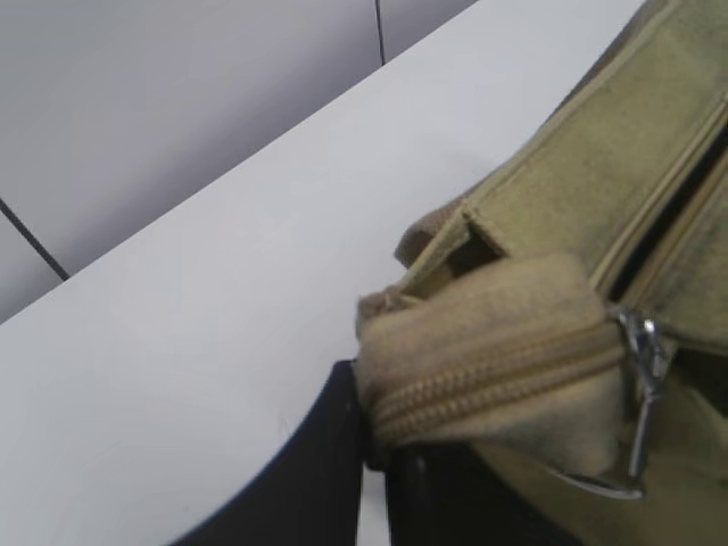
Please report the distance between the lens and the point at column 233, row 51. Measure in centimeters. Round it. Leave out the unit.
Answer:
44
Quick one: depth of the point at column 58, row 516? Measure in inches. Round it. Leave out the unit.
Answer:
12
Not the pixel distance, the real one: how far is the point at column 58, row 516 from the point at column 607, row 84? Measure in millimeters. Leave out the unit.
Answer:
327
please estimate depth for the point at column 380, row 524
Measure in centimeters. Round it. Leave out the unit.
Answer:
28
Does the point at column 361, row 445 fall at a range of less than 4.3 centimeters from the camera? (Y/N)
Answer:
N
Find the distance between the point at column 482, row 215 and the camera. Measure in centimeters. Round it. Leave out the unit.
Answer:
15
